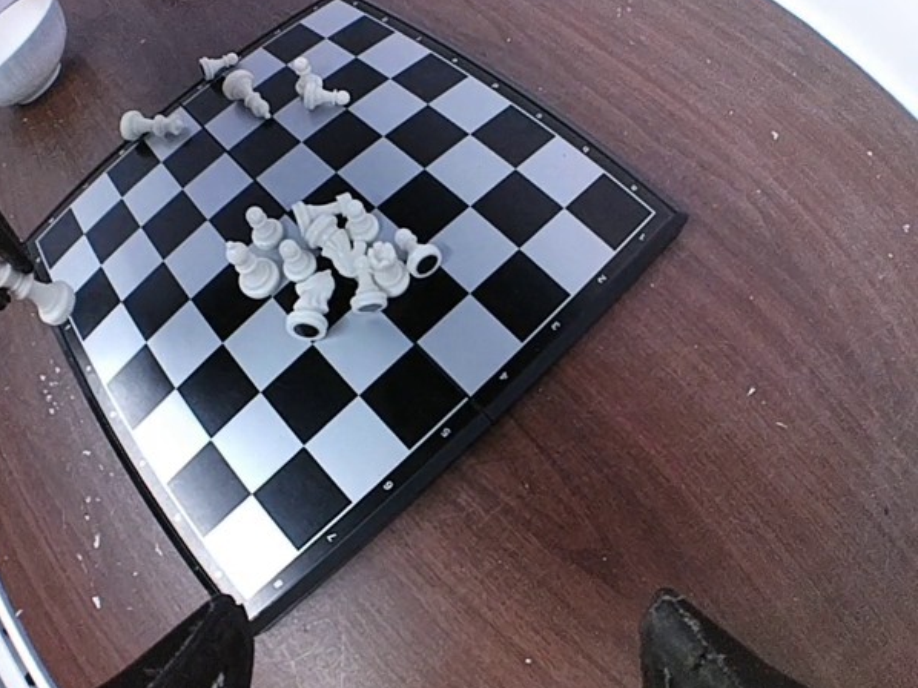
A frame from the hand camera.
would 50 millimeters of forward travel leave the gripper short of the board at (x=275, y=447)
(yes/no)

yes

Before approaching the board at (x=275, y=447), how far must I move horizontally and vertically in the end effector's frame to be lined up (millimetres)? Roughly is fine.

70 millimeters to the left; 37 millimeters down

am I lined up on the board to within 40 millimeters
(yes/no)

no

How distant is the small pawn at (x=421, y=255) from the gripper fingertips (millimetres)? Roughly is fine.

156 millimeters

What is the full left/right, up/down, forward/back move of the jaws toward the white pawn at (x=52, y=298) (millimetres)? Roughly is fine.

161 millimeters to the left; 35 millimeters up; 107 millimeters forward

